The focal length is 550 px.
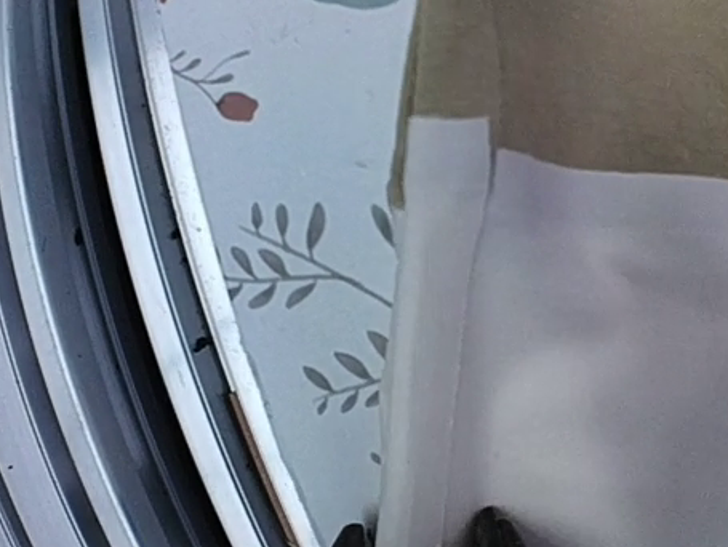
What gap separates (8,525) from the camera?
116 millimetres

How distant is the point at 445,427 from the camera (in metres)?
0.09

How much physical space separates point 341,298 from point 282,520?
0.217ft

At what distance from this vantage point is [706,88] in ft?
0.26

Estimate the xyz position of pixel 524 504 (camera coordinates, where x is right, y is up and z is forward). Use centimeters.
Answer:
(2.8, -4.2, 8.9)

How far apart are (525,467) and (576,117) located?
0.202 feet

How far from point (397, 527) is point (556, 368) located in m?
0.04

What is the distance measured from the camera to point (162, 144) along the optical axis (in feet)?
0.42

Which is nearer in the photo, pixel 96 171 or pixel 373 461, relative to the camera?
pixel 373 461

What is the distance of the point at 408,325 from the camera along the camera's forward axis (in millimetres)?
89

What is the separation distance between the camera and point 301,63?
0.318 ft

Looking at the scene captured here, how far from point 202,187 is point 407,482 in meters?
0.07

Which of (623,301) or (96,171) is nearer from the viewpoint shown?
(623,301)

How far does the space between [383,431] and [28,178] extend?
9.8cm

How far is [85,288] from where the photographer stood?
0.407 ft

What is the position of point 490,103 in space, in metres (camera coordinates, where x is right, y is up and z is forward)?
(0.020, 0.028, 0.085)

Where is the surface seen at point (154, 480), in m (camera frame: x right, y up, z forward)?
(-0.052, -0.051, 0.122)

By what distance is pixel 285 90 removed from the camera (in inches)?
3.85

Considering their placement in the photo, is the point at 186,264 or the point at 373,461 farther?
the point at 186,264

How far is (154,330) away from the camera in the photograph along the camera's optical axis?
12.4 centimetres

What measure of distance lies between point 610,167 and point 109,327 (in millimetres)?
118
